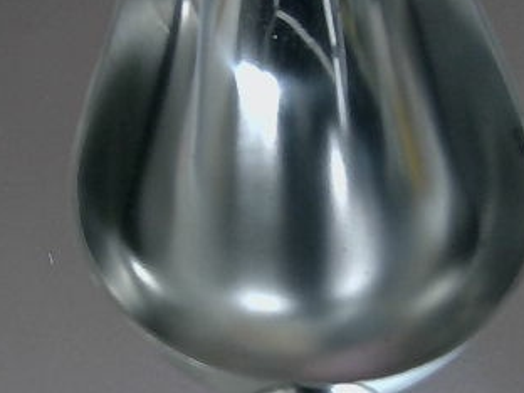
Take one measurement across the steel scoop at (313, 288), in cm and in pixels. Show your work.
Actual span ≈ 7.5 cm
Endpoints: (106, 288), (508, 288)
Apparent span = 508 - 106 = 402 px
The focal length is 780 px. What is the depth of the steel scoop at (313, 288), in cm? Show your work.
Depth = focal length * actual span / apparent span = 780 * 7.5 / 402 = 14.6 cm
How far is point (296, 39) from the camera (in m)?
0.14
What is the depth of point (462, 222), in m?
0.14
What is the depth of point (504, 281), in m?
0.14
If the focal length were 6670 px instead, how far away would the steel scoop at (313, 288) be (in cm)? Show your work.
Depth = focal length * actual span / apparent span = 6670 * 7.5 / 402 = 124.4 cm
